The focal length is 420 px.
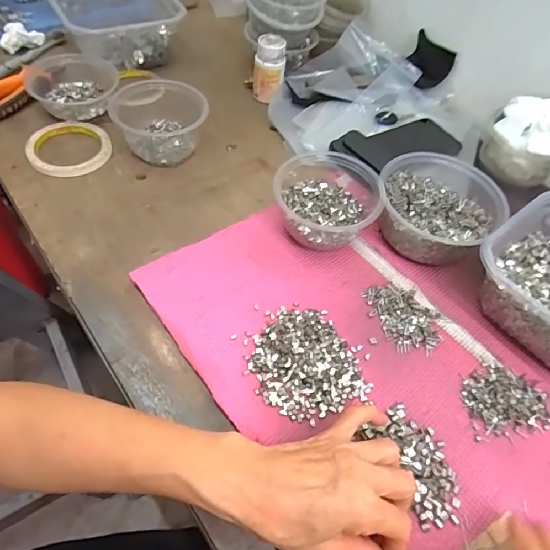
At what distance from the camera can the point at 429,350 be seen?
0.41 m

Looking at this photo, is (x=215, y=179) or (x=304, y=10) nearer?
(x=215, y=179)

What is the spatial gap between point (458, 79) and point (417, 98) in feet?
0.22

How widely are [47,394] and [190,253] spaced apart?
0.634 feet

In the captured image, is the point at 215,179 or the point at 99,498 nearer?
the point at 215,179

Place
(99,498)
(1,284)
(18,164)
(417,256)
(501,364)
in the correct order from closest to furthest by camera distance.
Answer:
(501,364) → (417,256) → (18,164) → (1,284) → (99,498)

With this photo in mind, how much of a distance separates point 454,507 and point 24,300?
861 mm

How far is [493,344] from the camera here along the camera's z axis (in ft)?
1.40

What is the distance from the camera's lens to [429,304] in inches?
17.52

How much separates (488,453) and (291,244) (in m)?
0.27

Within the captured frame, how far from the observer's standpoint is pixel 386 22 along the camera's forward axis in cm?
66.0

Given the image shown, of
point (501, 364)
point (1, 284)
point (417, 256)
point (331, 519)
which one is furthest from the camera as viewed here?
point (1, 284)

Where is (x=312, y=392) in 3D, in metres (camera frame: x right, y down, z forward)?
(0.033, 0.103, 0.372)

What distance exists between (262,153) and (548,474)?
0.47 m

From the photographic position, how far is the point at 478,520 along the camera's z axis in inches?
12.99

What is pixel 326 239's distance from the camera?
1.470 ft

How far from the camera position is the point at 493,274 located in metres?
0.40

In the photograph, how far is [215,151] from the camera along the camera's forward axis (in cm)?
56.1

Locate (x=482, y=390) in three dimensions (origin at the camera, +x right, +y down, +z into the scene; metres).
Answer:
(0.189, 0.106, 0.388)

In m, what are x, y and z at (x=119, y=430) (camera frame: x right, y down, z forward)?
(-0.108, 0.108, 0.293)

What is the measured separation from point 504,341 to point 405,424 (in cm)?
15.0

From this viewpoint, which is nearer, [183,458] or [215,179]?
[183,458]

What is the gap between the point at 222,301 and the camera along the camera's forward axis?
0.42 m
